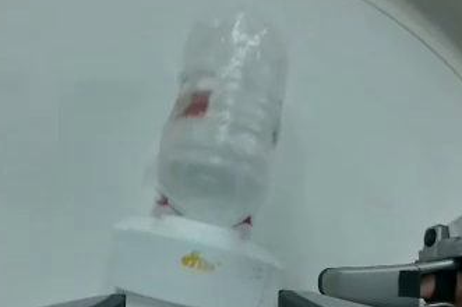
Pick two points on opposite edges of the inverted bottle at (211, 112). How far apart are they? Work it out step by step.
True size ≈ 22.7 cm
Opposite edges: (173, 103), (277, 129)
Apparent size = √((277 - 173)² + (129 - 103)²) = 107 px
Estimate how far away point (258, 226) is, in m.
0.635
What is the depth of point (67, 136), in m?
0.606
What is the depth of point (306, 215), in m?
0.651
